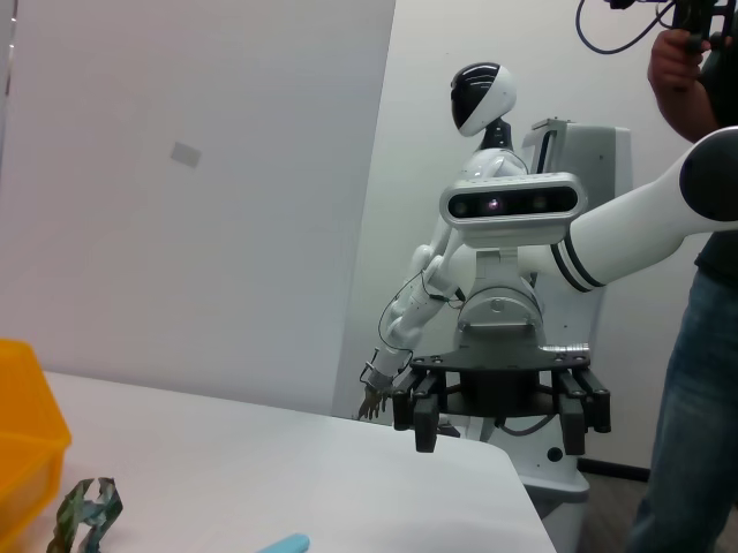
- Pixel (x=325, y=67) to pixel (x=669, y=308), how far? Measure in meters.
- Looks like 2.502 m.
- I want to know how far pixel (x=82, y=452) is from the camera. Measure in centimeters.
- Around 60.1 cm.
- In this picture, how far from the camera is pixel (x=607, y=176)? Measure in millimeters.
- Roughly 1975 mm from the viewpoint.
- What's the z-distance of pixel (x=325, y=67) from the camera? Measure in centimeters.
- 77.8 cm or so.
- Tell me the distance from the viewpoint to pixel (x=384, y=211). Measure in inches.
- 104.4 in, roughly.
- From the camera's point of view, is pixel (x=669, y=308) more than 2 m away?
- Yes.
